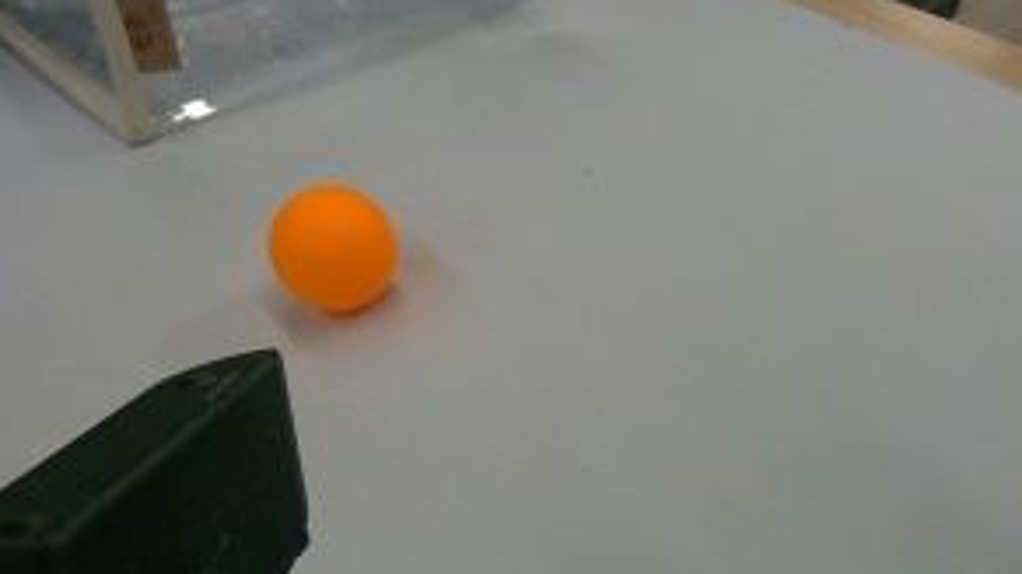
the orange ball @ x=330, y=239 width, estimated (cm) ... 3.8
